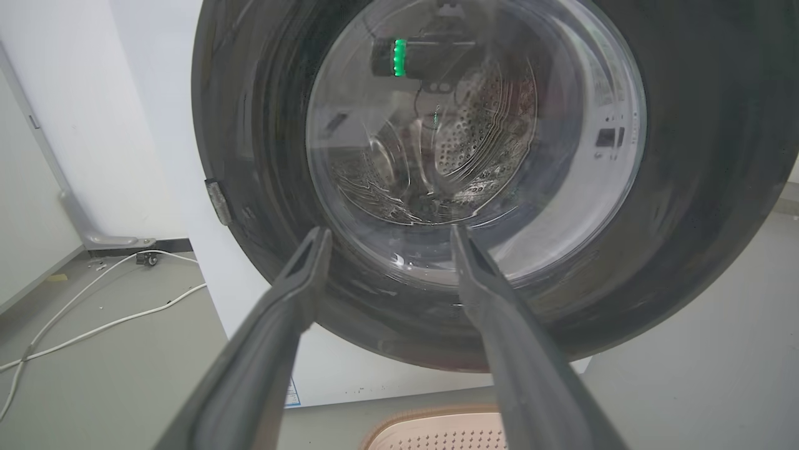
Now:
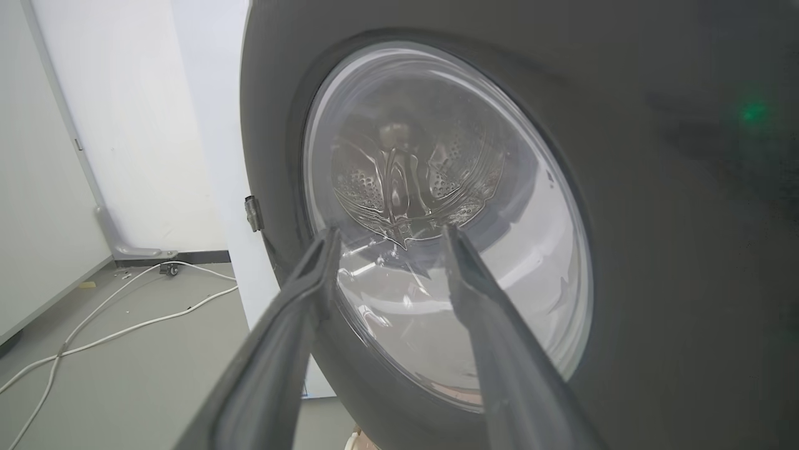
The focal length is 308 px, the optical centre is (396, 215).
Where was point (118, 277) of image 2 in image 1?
[92, 268]
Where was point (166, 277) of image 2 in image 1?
[144, 268]
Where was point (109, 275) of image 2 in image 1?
[82, 267]
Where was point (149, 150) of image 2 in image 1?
[114, 126]
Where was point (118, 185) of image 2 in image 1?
[83, 166]
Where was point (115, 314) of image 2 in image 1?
[87, 311]
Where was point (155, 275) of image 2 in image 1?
[131, 265]
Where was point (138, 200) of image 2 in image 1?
[106, 183]
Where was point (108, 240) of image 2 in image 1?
[78, 229]
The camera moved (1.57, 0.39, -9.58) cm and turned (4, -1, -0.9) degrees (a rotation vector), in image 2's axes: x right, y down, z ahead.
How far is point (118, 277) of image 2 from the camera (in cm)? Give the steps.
In image 1: (92, 268)
Lens distortion: too large to triangulate
Depth ~ 103.3 cm
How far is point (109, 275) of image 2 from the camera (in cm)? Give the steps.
In image 1: (82, 267)
Lens distortion: too large to triangulate
Depth ~ 104.0 cm
